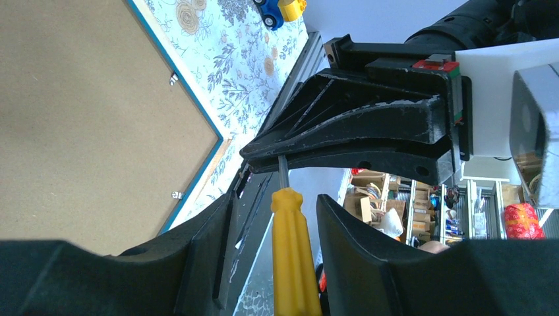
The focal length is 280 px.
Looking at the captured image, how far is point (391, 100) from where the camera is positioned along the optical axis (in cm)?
14.8

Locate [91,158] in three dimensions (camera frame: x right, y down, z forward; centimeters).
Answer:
(-18.5, -0.2, 27.5)

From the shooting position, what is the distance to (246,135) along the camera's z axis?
0.521m

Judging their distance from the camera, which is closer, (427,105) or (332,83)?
(427,105)

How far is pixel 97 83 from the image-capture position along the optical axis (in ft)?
0.909

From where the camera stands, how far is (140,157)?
0.322 meters

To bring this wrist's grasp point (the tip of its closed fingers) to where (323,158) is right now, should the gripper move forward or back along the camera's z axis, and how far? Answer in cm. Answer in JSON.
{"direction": "forward", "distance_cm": 2.7}

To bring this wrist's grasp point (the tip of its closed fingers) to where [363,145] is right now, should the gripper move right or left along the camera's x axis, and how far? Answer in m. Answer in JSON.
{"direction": "right", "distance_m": 0.050}

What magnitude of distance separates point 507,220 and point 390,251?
428.7 centimetres

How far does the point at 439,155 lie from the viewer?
0.462 feet

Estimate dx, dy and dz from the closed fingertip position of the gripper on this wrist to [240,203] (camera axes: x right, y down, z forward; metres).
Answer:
(-0.070, 0.057, 0.363)

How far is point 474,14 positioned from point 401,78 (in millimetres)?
86

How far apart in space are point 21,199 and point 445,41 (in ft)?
1.091

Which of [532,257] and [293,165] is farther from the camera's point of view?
[293,165]

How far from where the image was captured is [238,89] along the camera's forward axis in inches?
19.44

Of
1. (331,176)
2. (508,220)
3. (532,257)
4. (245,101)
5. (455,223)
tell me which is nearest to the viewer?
(532,257)

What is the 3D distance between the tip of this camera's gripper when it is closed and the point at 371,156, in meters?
0.060

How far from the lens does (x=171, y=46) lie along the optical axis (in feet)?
1.125

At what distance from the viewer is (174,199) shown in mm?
368

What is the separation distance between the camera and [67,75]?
0.831ft

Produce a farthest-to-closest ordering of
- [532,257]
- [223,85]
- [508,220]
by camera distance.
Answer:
[508,220] → [223,85] → [532,257]

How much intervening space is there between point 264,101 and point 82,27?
34.8cm

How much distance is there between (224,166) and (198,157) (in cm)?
7.3

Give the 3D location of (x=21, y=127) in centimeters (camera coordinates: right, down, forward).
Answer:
(-21.0, -2.7, 22.7)

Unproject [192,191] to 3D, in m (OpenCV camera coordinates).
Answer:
(-0.120, 0.041, 0.385)

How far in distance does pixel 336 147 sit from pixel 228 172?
0.333 m

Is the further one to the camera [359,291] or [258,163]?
[258,163]
